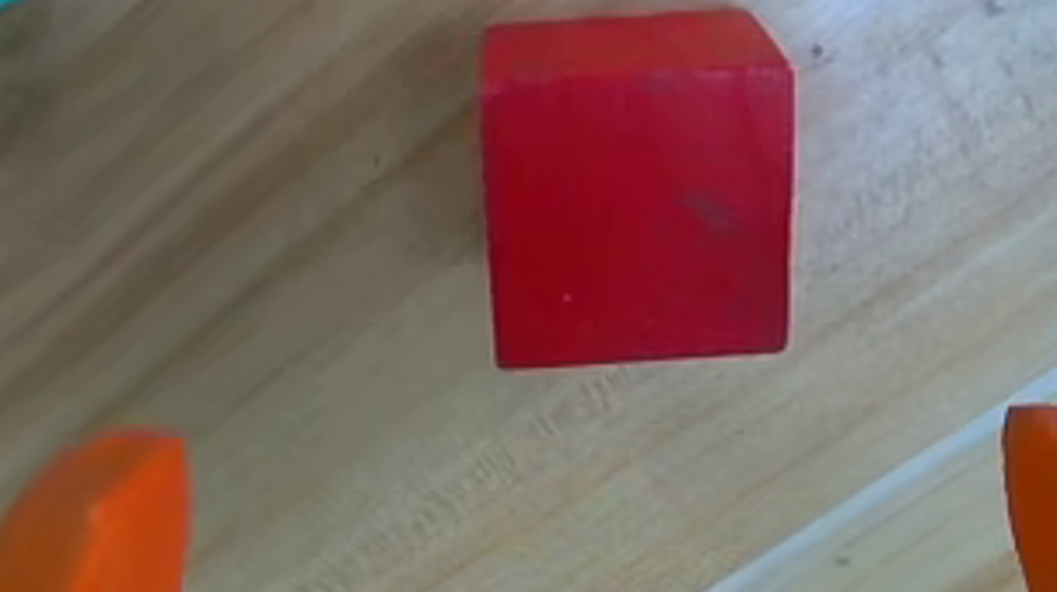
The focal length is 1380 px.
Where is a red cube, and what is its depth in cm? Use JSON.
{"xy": [638, 134], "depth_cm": 17.4}
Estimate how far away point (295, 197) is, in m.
0.220
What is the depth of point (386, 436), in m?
0.238
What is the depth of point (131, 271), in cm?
22.5
